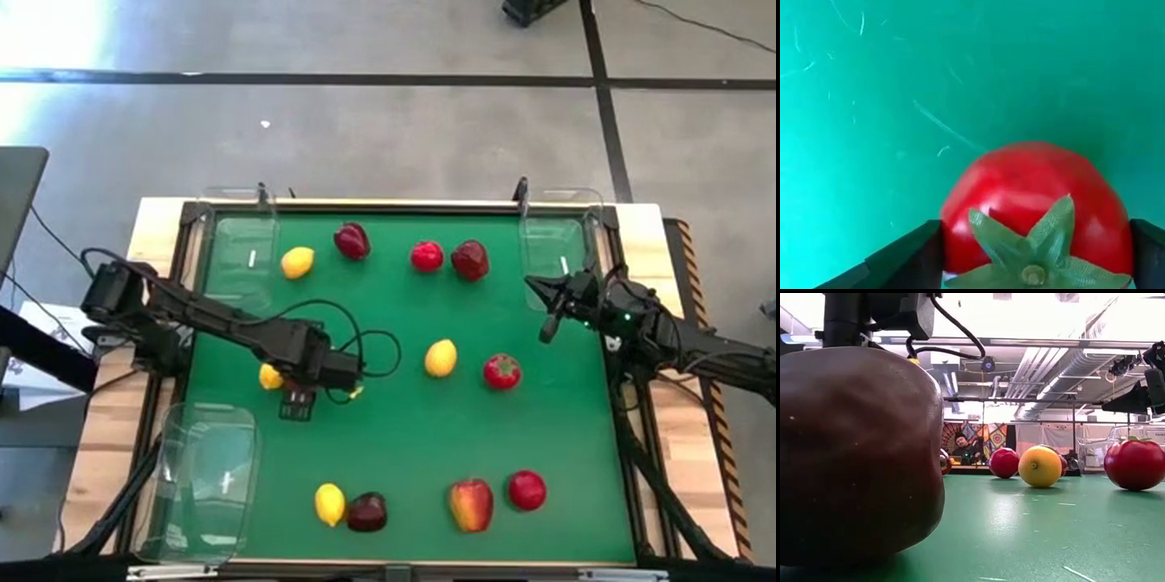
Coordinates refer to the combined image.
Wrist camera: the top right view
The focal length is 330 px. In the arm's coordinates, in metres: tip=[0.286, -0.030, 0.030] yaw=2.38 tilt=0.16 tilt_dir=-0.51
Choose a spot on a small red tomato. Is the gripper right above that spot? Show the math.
Small red tomato: pixel (1035, 247)
Going straight down, the gripper lands at: (1039, 237)
Gap right in the picture: about 0.001 m
Gap up in the picture: about 0.012 m, after correcting for the viewing angle (in raw pixels, the point is below the landing spot)
Picture right, in the arm's axes = (cos(yaw), sin(yaw)) = (cos(2.38), sin(2.38)) = (-0.724, 0.690)
Picture up, in the arm's axes = (-sin(yaw), cos(yaw)) = (-0.690, -0.724)
Move = gap right * picture right + gap up * picture up = 0.001 * (-0.724, 0.690) + 0.012 * (-0.690, -0.724) = (-0.009, -0.008) m
Target = tip + move = (0.286, -0.030) + (-0.009, -0.008) = (0.277, -0.038) m
Distance to move = sqrt((-0.009)^2 + (-0.008)^2) = 0.012 m
Lined up (within 0.02 m)? 0.012 < 0.02, so yes
